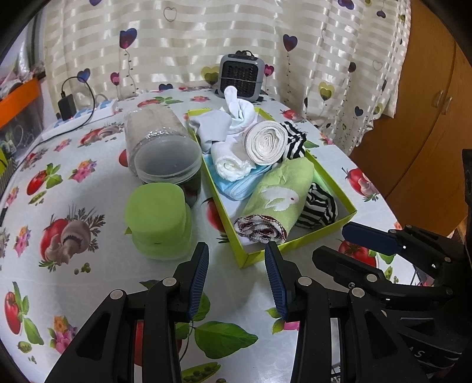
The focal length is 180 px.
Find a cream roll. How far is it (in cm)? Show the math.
Position in the image: (267, 143)
Endpoints: (251, 127), (281, 157)
Apparent span = sqrt((281 - 251)^2 + (157 - 127)^2) = 42 px
Physical span ≈ 4.3 cm
Distance = focal length * physical span / apparent span = 180 * 4.3 / 42 = 18.4 cm
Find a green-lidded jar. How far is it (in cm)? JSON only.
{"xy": [158, 219], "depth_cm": 12.1}
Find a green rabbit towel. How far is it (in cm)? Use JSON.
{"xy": [280, 191], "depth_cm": 16.8}
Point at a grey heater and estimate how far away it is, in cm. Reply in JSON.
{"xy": [242, 75], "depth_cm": 39.0}
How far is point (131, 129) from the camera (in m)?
0.207
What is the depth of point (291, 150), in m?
0.205
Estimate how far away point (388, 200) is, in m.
0.723
